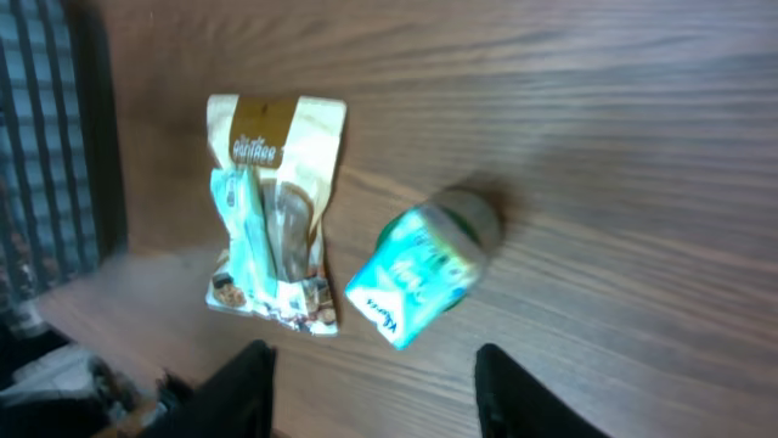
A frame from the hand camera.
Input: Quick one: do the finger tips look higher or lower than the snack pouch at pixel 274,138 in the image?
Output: lower
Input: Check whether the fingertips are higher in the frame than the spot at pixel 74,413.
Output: yes
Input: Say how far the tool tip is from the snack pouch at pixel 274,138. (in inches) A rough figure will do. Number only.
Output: 11
